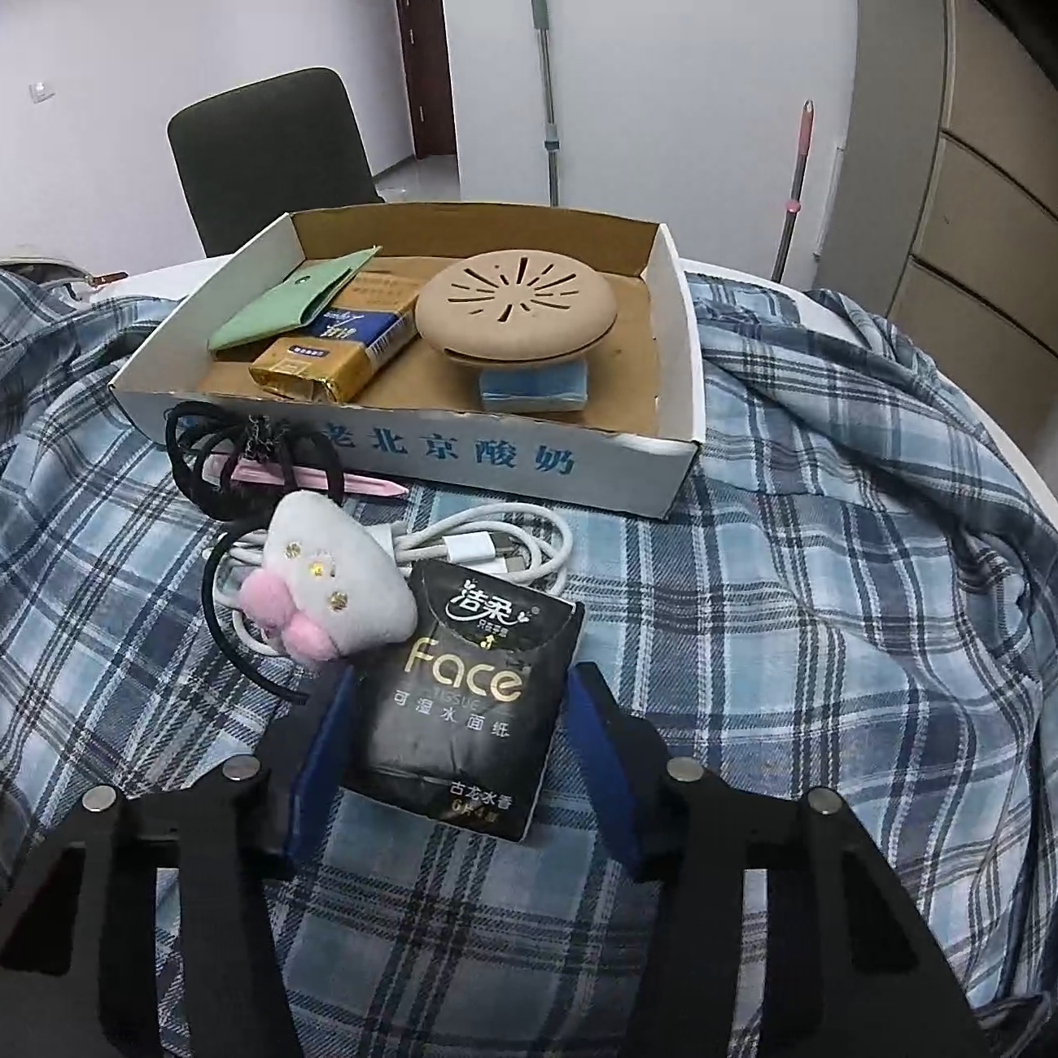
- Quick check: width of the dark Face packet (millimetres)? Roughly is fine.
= 47
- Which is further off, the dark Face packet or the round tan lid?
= round tan lid
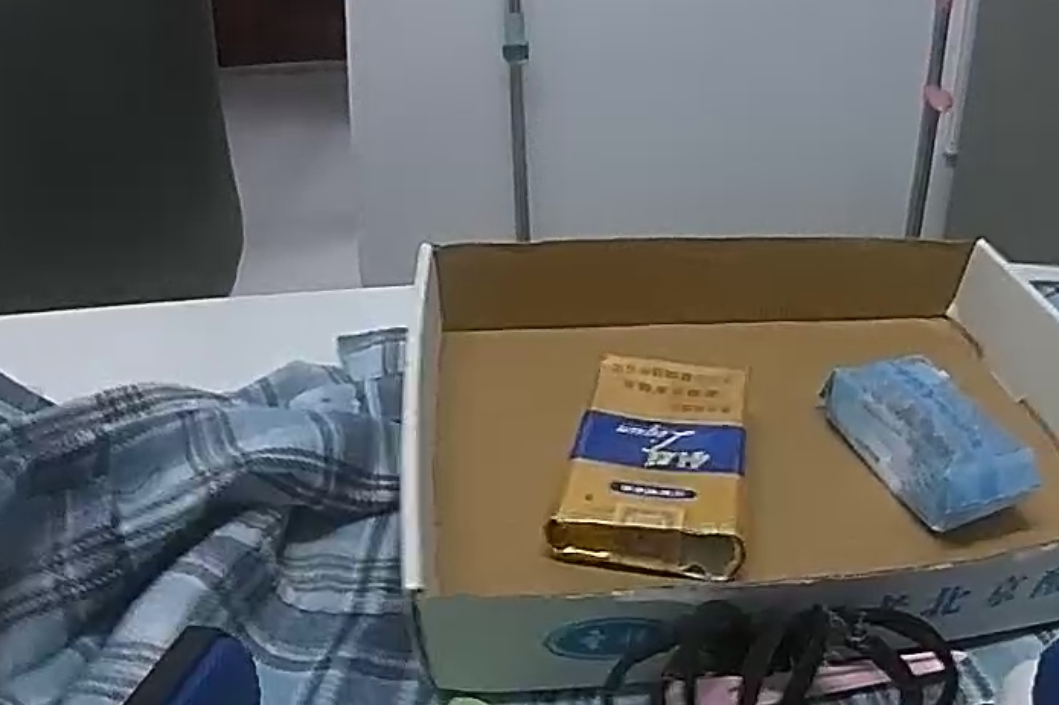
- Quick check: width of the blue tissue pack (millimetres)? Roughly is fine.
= 42
